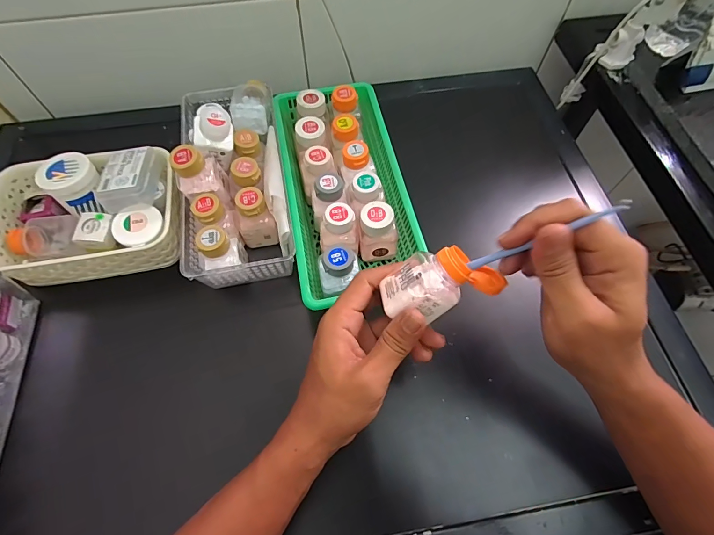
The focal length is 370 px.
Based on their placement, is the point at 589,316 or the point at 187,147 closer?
the point at 589,316

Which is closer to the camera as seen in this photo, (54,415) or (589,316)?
(589,316)

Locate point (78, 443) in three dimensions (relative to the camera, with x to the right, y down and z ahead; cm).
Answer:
(-30.1, 19.0, 40.4)

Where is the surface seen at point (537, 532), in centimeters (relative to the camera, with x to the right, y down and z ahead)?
(15.4, 22.6, 31.9)

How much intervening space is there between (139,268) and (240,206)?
15.1 cm

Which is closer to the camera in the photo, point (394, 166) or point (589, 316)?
point (589, 316)

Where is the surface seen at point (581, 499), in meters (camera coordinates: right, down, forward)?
(0.199, 0.205, 0.330)

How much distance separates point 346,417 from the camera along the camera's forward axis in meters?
0.265

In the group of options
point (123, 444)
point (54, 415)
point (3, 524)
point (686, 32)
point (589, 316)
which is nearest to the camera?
point (589, 316)

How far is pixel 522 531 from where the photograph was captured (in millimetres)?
319

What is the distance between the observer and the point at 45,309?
1.366ft

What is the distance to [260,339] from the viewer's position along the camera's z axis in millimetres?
581

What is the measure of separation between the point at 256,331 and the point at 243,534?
0.337 metres

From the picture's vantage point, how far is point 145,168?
407 mm

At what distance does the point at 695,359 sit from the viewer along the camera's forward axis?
386mm

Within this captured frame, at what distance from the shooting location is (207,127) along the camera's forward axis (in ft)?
1.241

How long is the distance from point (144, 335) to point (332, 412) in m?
0.329

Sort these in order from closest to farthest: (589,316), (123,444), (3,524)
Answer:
(589,316), (3,524), (123,444)

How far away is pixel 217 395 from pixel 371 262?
0.955ft

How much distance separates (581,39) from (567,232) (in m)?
0.516

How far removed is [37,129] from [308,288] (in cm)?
50.2

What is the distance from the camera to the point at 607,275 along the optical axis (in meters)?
0.237

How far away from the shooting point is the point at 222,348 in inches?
21.10
